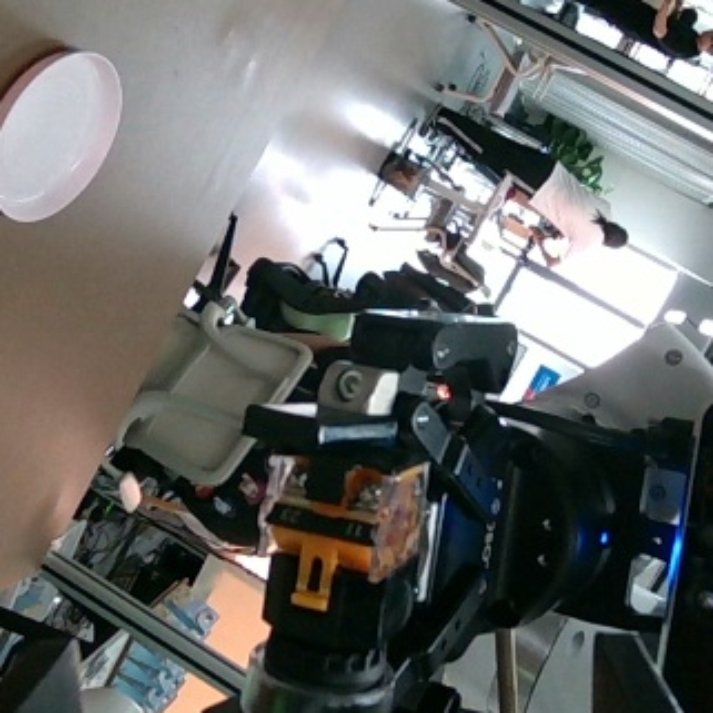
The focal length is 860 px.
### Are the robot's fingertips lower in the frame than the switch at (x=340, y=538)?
Yes.

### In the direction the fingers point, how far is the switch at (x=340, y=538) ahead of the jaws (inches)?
Approximately 3.0 in.

